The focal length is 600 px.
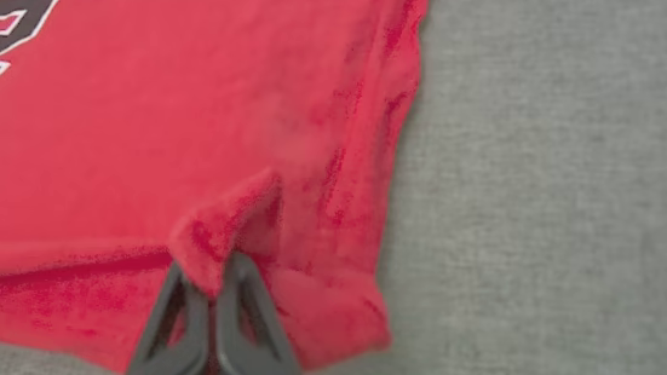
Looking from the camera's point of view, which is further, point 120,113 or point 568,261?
point 120,113

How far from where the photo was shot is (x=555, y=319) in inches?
5.95

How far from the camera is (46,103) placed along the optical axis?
19.9 cm

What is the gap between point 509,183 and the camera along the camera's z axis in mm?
172

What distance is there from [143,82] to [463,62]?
10.4 centimetres

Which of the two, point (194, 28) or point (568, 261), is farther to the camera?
point (194, 28)

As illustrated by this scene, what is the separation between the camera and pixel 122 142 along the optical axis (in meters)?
0.183

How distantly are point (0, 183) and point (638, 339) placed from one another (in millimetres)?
183

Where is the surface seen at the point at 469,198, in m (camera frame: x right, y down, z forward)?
(0.035, 0.003, 0.170)

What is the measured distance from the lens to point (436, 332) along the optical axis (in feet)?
0.494

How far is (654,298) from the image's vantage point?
0.502 ft

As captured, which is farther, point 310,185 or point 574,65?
point 574,65

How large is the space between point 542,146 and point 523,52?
0.036m

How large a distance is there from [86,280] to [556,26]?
162 mm

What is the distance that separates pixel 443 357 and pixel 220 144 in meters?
0.085

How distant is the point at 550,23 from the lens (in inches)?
8.07

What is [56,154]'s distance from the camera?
18.3 centimetres

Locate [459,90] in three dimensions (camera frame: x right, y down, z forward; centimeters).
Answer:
(3.6, -2.9, 19.2)

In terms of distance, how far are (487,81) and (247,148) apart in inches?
2.95

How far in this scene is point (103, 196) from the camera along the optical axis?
0.169 m

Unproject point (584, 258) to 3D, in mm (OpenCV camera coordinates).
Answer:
(60, 18, 159)
